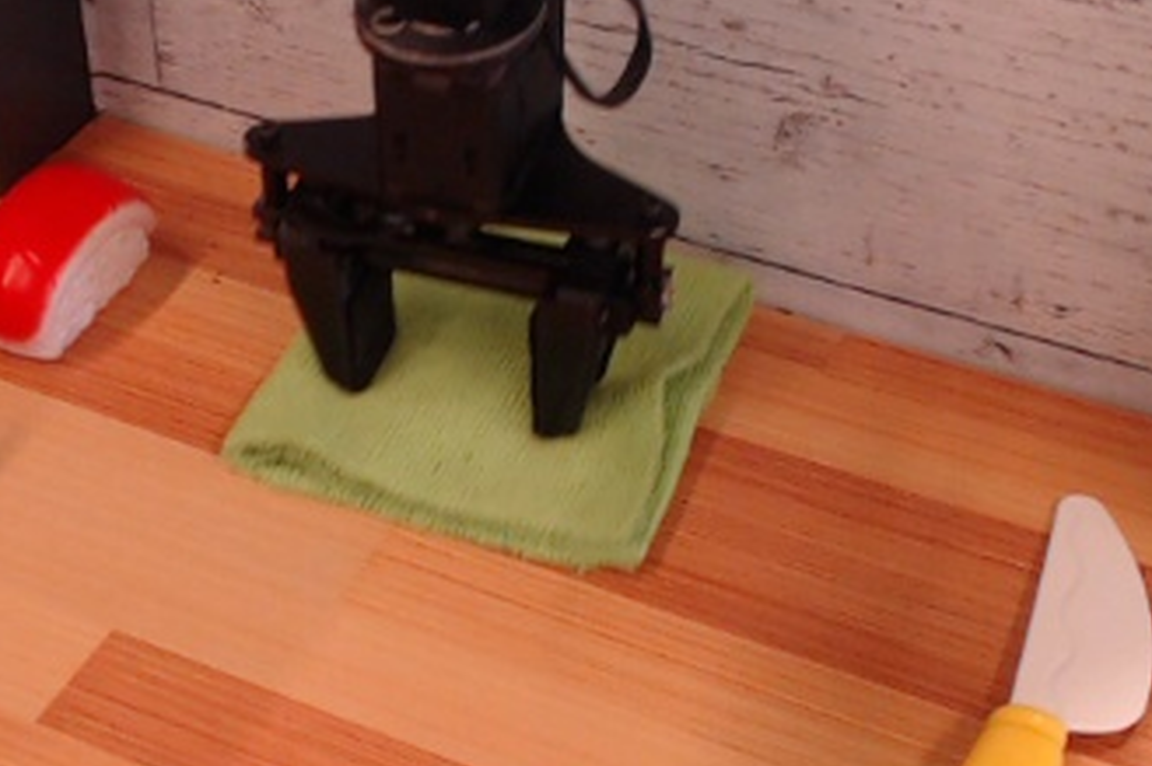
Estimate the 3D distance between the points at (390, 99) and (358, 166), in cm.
3.3
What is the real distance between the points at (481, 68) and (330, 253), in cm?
7.2
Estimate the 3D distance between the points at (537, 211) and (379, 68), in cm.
4.8
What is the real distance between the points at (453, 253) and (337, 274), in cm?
2.7
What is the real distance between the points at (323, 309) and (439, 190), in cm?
4.8
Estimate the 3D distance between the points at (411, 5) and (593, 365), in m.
0.09
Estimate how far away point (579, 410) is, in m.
0.49
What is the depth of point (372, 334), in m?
0.52
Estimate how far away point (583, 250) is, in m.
0.48
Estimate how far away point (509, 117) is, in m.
0.45
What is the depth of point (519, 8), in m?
0.44
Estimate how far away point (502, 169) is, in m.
0.46
